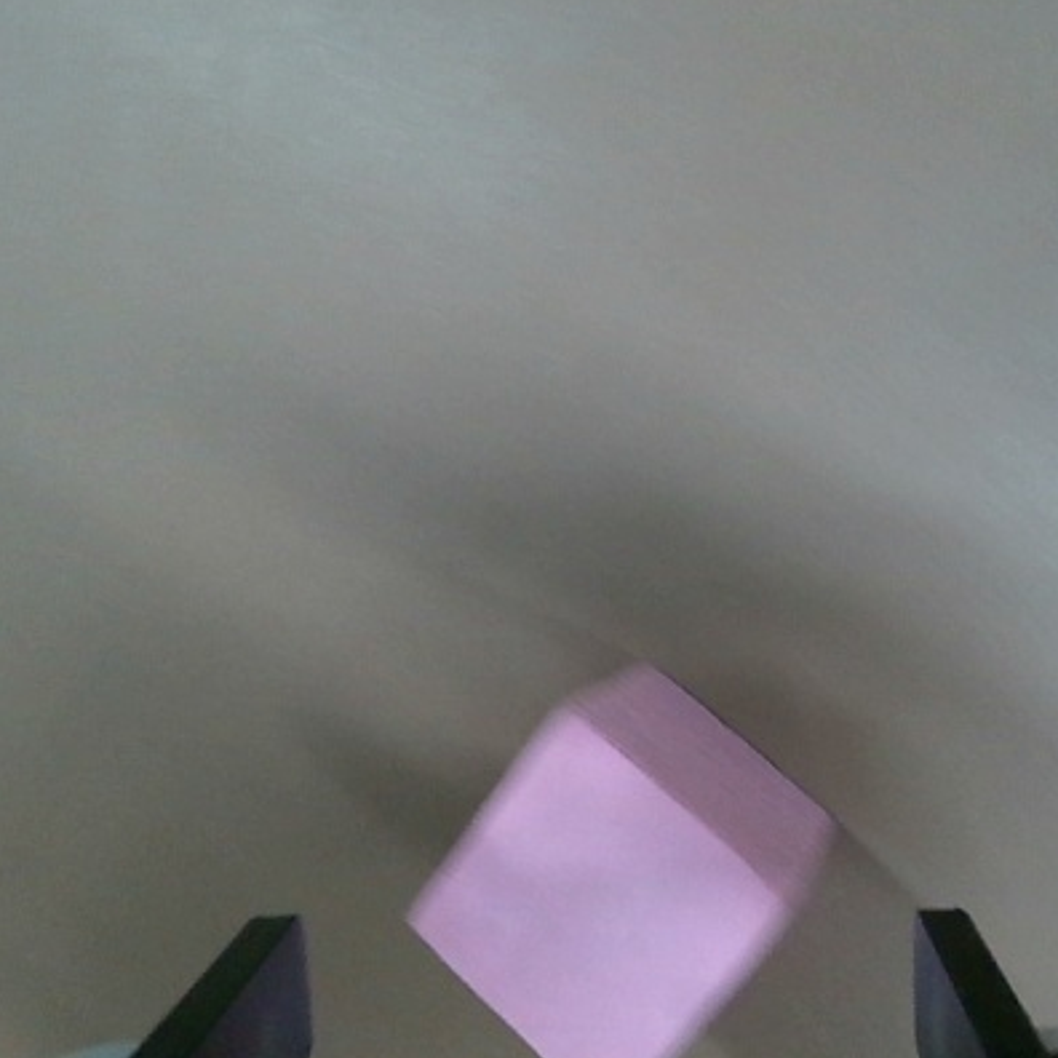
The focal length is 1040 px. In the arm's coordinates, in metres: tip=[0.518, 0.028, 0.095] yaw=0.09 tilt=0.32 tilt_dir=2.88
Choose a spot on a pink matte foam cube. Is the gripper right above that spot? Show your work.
Pink matte foam cube: at (637, 864)
Going straight down, the gripper lands at: (678, 858)
Gap right in the picture: about -0.008 m
Gap up in the picture: about -0.001 m
Picture right, in the arm's axes = (cos(yaw), sin(yaw)) = (cos(0.09), sin(0.09)) = (0.996, 0.090)
Picture up, in the arm's axes = (-sin(yaw), cos(yaw)) = (-0.090, 0.996)
Move = gap right * picture right + gap up * picture up = -0.008 * (0.996, 0.090) + (-0.001) * (-0.090, 0.996) = (-0.008, -0.002) m
Goal = tip + move = (0.518, 0.028) + (-0.008, -0.002) = (0.510, 0.026) m
Distance to move = sqrt((-0.008)^2 + (-0.002)^2) = 0.008 m
Lined up (within 0.02 m)? 0.008 < 0.02, so yes
